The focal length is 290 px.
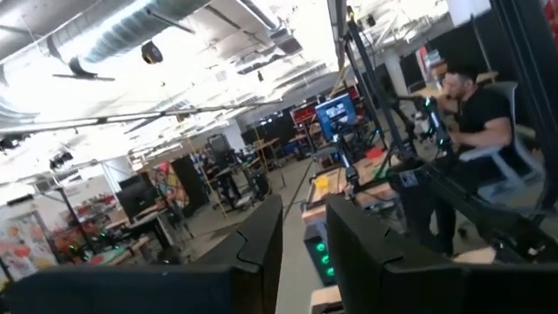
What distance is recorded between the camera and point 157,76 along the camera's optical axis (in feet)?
14.834

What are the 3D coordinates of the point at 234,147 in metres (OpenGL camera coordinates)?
(-0.963, 0.209, -6.191)

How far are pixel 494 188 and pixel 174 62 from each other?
427.3 cm

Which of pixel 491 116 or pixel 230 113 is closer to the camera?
pixel 491 116

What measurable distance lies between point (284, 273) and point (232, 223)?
2.555m

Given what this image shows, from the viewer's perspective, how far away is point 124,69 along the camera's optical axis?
3.750 m

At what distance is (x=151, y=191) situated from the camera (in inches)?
175.31

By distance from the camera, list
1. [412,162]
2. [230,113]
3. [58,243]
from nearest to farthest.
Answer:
[412,162] < [58,243] < [230,113]

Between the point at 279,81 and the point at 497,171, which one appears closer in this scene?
the point at 497,171

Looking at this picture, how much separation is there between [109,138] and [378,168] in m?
5.171

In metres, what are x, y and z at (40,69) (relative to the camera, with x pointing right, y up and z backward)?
(-2.094, 0.774, -2.490)

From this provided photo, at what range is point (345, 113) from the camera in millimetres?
3370

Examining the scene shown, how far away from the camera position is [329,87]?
227.95 inches

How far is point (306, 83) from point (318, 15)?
1444mm

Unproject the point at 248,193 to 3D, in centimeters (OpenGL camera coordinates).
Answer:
(-68.7, -81.5, -644.4)

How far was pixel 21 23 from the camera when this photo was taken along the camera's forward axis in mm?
2407

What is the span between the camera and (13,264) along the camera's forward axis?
3.534 m

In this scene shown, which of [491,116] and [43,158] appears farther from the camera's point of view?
[43,158]

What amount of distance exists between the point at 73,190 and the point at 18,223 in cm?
109.6

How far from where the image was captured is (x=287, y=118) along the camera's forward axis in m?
6.086

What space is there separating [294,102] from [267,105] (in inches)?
22.33

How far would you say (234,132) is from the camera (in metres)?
6.150

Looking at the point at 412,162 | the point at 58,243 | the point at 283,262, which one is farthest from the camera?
the point at 58,243
